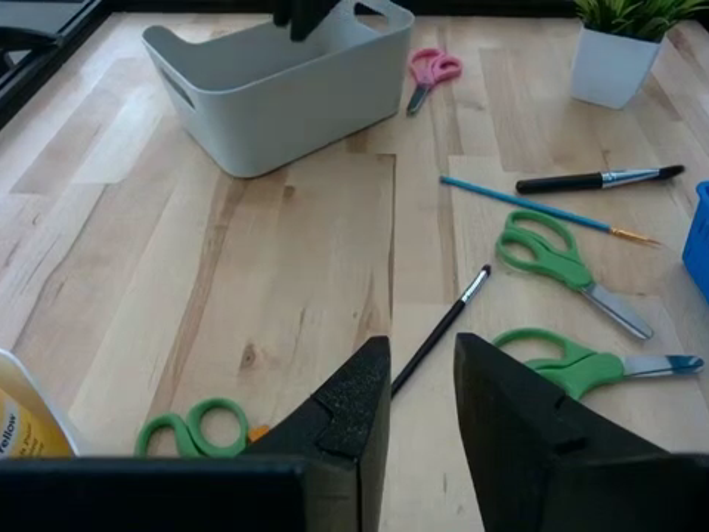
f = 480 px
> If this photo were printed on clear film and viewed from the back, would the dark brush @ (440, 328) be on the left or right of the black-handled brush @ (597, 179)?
Right
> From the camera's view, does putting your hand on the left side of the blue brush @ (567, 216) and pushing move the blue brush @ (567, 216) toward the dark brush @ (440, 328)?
No
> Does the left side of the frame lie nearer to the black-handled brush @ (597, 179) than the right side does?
No
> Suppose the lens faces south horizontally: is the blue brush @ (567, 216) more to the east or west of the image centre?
West
